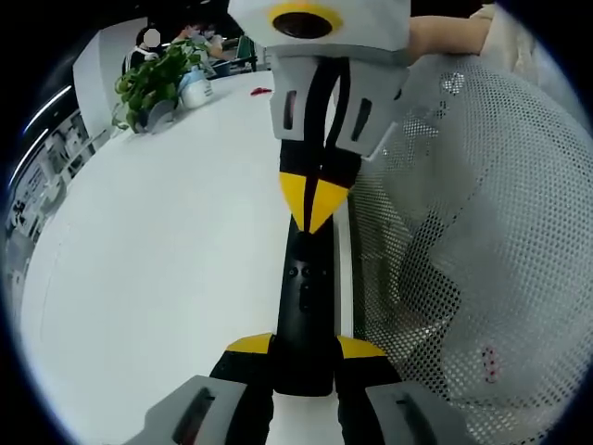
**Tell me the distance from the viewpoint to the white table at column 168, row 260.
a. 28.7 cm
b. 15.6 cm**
b. 15.6 cm

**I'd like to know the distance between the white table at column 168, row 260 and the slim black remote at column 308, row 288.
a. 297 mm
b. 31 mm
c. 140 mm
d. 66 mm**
c. 140 mm

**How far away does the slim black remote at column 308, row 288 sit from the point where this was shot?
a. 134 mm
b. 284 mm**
a. 134 mm

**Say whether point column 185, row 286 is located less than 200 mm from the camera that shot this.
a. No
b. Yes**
b. Yes

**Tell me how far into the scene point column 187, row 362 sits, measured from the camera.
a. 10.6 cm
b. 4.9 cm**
a. 10.6 cm

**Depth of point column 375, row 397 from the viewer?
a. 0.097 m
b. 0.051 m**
b. 0.051 m

